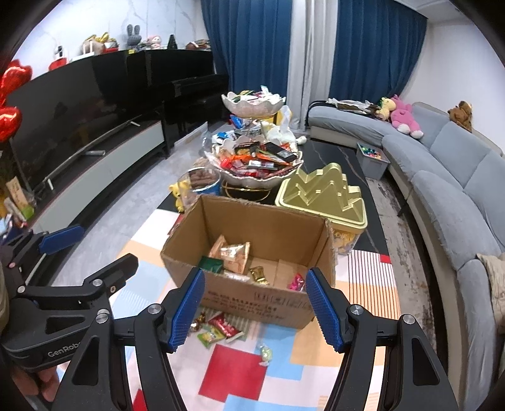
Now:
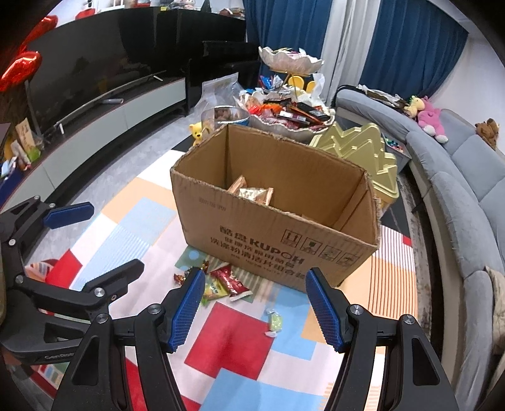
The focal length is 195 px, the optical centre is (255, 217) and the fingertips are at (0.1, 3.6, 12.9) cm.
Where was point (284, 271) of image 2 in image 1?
[265, 315]
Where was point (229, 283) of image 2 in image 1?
[224, 329]
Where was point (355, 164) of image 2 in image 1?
[317, 214]
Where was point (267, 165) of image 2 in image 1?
[241, 224]
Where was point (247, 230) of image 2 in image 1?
[228, 293]
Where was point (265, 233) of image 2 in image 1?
[242, 294]
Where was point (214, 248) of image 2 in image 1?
[207, 303]
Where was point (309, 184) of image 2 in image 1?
[280, 236]
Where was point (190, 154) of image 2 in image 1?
[173, 235]
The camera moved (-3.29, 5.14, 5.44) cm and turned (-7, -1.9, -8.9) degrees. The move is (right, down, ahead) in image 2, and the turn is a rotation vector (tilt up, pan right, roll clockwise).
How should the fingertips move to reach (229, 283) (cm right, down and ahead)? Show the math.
Same point in image 1: (224, 329)
Lens distortion: too large to triangulate
Depth ≈ 25.8 cm
Right of the camera ≈ -3.6 cm
Down from the camera ≈ 9.1 cm
Offset = (right, down, depth) - fingertips = (-3.6, 9.1, 25.8) - (0.1, 3.6, 12.9) = (-3.7, 5.5, 12.9) cm
Between the fingers? no
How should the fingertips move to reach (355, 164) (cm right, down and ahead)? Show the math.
Same point in image 1: (317, 214)
Lens distortion: too large to triangulate
Depth ≈ 24.9 cm
Right of the camera ≈ 14.6 cm
Down from the camera ≈ -7.7 cm
Offset = (right, down, depth) - fingertips = (14.6, -7.7, 24.9) - (0.1, 3.6, 12.9) = (14.5, -11.3, 12.0) cm
Between the fingers? no
